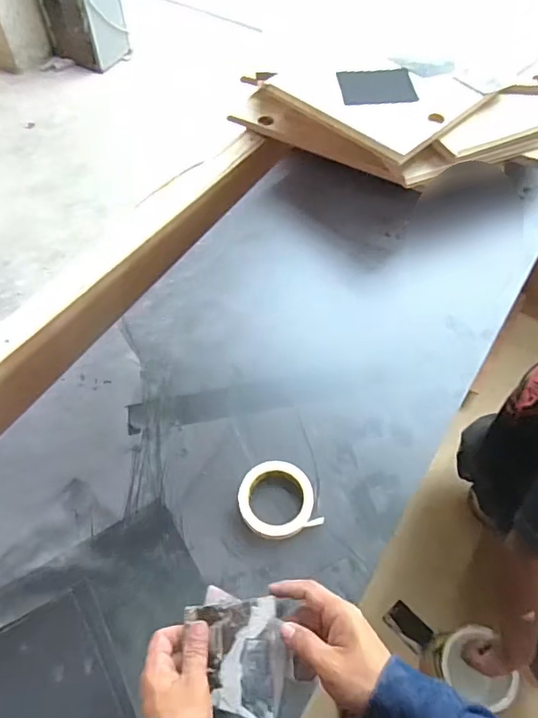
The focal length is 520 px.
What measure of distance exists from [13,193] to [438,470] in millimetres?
1897

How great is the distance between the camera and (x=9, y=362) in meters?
0.842

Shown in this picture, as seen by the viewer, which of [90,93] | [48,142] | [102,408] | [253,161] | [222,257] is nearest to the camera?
[102,408]

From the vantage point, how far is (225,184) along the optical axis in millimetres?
1053

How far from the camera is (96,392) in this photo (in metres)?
0.788

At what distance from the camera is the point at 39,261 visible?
1943mm

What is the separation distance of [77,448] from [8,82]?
7.687 ft

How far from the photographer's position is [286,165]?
1.044 m

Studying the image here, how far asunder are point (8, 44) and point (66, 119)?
1.549ft

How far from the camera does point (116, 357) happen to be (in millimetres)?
817

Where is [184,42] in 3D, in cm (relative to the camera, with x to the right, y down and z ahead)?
(-40.6, -152.4, 248.9)

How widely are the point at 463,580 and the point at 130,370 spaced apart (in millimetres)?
973

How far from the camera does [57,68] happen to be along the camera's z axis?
2.435 metres

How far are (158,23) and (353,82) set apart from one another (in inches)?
76.94

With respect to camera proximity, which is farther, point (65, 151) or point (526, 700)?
point (65, 151)

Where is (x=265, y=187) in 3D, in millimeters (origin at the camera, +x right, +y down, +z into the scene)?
(-6, -339, 1021)

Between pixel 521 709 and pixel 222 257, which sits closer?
pixel 222 257

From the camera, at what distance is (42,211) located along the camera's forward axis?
6.622ft

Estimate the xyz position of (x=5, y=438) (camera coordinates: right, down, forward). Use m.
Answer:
(-0.369, 0.111, 0.724)

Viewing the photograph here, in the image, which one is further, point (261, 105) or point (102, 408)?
point (261, 105)

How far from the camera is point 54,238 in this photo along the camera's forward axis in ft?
6.625

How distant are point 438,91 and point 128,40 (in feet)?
6.791

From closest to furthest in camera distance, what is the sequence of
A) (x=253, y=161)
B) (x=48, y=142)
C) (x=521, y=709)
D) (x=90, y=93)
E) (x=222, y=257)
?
(x=222, y=257) < (x=253, y=161) < (x=521, y=709) < (x=48, y=142) < (x=90, y=93)
